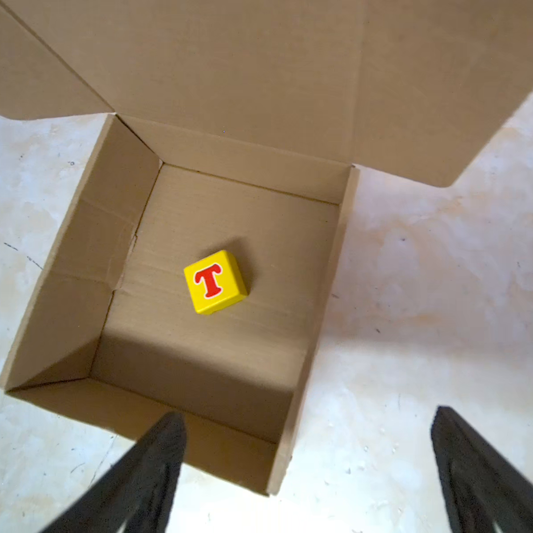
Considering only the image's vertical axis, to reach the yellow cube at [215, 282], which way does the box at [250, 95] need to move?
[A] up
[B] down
[B]

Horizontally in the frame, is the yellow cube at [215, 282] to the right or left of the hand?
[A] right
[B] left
[B]

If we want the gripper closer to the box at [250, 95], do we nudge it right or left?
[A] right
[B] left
[B]

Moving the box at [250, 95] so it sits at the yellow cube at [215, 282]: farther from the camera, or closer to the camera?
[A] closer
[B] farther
[B]

